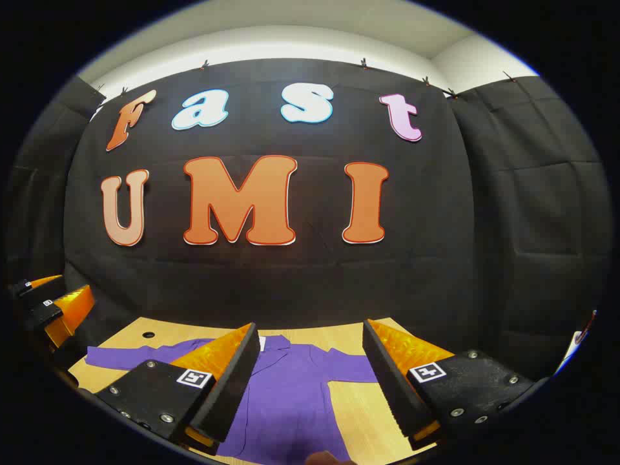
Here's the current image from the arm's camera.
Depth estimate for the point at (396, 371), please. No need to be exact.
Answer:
68 mm
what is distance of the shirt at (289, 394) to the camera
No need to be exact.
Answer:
339 mm
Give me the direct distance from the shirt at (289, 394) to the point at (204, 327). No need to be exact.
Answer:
500 mm
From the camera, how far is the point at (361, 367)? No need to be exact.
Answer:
455 mm
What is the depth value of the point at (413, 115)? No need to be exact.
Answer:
684 mm
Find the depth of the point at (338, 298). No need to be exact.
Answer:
735 mm
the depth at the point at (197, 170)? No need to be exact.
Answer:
550 mm
